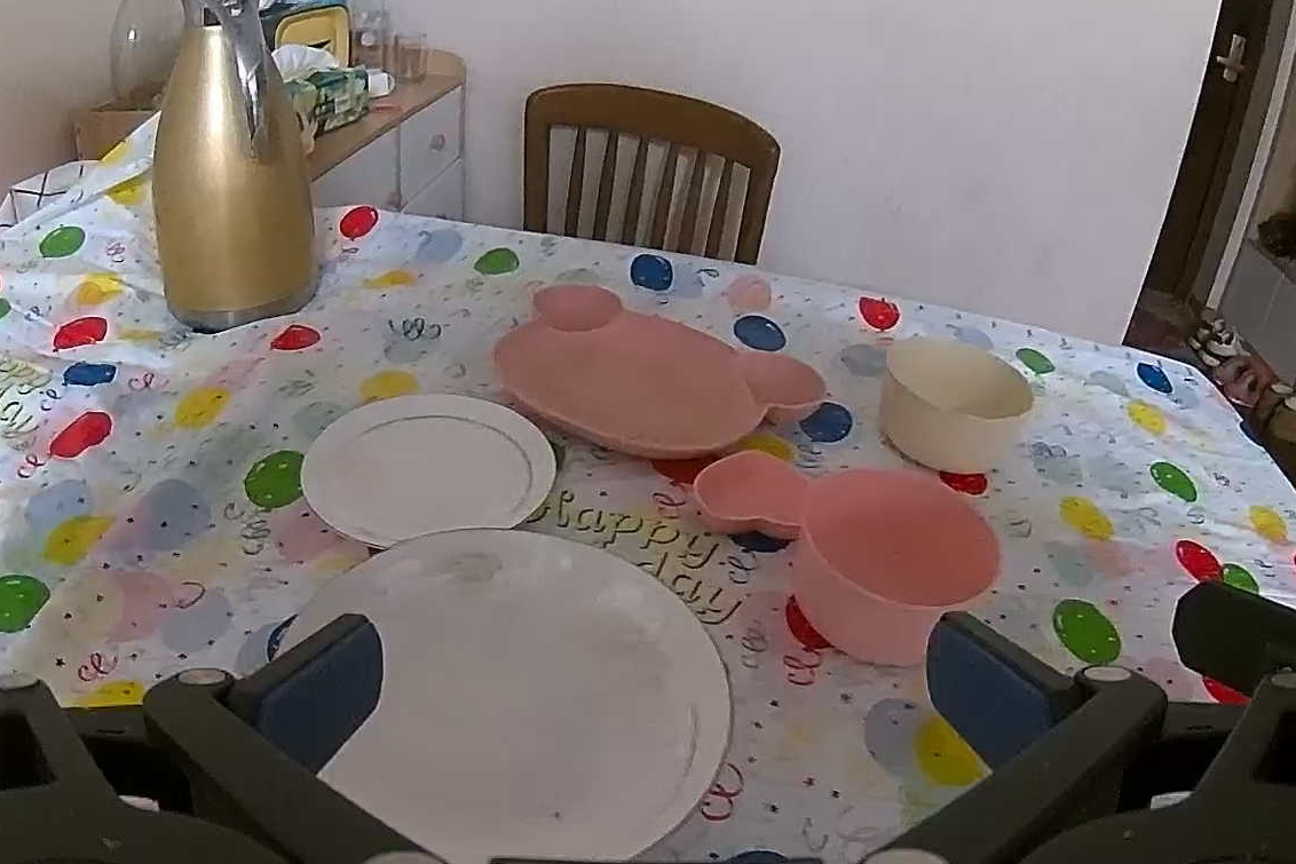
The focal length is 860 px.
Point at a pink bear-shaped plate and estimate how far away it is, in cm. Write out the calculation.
Position in the image: (643, 377)
Endpoints: (507, 332), (759, 425)
Size in pixels = sqrt((759 - 507)^2 + (425 - 332)^2) = 269 px
True size: about 19.9 cm
Distance from the camera = focal length * true size / size in pixels = 860 * 19.9 / 269 = 63.6 cm
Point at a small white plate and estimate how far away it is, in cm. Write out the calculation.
Position in the image: (428, 468)
Endpoints: (301, 486), (552, 446)
Size in pixels = sqrt((552 - 301)^2 + (486 - 446)^2) = 254 px
True size: about 16.0 cm
Distance from the camera = focal length * true size / size in pixels = 860 * 16.0 / 254 = 54.2 cm
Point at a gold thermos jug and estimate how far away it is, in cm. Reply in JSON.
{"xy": [231, 171], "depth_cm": 57.8}
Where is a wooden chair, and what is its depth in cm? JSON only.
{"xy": [649, 171], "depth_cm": 144.0}
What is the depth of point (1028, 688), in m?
0.104
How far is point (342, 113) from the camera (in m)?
1.051
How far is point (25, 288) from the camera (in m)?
0.590
